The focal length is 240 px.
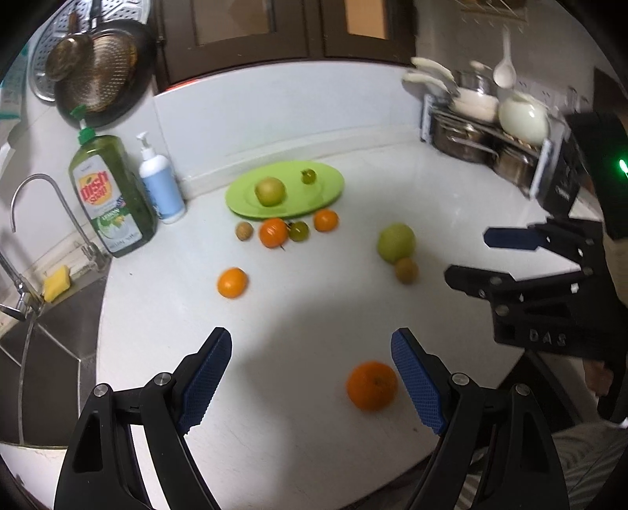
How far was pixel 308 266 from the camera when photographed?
0.306 m

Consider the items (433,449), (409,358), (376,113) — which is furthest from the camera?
(376,113)

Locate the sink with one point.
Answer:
(51,353)

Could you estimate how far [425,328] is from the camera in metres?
0.230

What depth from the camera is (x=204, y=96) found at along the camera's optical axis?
1.189ft

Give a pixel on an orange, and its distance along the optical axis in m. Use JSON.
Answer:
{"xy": [372, 386], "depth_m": 0.164}

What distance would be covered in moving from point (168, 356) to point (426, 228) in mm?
397

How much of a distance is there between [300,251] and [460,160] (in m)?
0.586

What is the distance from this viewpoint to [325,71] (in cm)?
42.7

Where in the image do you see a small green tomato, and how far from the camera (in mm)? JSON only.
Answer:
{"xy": [309, 175], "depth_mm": 441}

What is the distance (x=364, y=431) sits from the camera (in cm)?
16.7

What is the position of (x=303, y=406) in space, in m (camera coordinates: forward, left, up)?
(0.188, 0.007, -0.123)

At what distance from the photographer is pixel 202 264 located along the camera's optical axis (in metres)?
0.326

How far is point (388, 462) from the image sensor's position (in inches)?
5.63

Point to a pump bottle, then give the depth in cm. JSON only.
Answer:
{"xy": [161, 184], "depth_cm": 35.8}

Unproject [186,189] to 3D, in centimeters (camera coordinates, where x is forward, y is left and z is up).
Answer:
(46.4, 27.6, 17.2)

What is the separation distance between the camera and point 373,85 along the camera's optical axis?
0.494 meters

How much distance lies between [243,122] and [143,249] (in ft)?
1.090

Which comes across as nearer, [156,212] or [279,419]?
[279,419]

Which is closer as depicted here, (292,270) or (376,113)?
(292,270)

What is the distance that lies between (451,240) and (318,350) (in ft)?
0.847

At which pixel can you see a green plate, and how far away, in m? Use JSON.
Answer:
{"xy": [325, 194], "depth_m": 0.405}

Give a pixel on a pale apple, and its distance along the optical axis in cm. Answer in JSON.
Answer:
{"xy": [270, 191], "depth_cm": 38.1}
